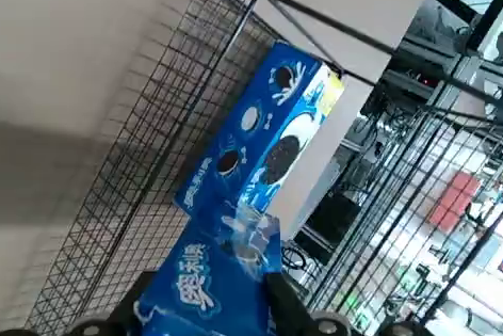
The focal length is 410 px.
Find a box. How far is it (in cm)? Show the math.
Location: (293, 92)
Edge pixels: (226, 118), (293, 163)
Span in the image = √((293 - 226)² + (163 - 118)²) = 81 px
True span ≈ 7.4 cm
Depth = focal length × true span / span in the image = 410 × 7.4 / 81 = 37.5 cm
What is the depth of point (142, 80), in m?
0.29
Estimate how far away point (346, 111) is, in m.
0.59
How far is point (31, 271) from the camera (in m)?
0.30
